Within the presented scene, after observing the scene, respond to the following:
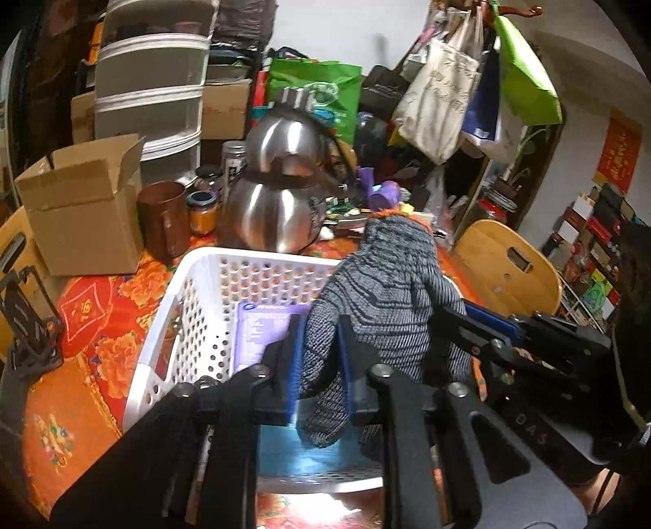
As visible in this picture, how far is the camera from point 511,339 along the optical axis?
10.5 cm

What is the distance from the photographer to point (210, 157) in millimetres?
779

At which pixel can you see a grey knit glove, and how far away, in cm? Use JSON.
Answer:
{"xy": [391, 293], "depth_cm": 14.2}

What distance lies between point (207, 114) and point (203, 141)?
101 mm

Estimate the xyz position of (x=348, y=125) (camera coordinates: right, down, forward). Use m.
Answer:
(0.122, -0.538, 0.926)

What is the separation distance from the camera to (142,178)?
346 mm

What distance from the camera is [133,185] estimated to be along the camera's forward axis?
11.89 inches

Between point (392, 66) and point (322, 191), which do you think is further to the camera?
point (392, 66)

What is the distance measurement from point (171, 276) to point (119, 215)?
0.429 feet

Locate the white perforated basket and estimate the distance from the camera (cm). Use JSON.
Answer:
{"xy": [191, 322], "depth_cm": 22.6}

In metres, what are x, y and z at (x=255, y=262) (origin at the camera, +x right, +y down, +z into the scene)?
(-0.065, 0.006, 0.251)

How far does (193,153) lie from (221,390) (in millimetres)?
504

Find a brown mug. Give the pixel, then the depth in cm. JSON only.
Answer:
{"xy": [163, 220], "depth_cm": 31.9}

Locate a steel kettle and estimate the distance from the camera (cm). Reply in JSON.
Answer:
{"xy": [281, 195], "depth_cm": 34.4}

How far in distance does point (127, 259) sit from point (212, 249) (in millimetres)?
200

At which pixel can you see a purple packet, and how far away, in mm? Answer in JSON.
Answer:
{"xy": [265, 330], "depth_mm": 227}

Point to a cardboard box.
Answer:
(86, 204)

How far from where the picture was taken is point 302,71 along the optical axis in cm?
77.0

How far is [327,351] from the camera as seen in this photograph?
0.11 m

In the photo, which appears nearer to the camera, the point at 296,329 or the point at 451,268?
the point at 296,329

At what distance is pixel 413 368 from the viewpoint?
0.13m

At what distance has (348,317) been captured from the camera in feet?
0.39

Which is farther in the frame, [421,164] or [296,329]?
[421,164]
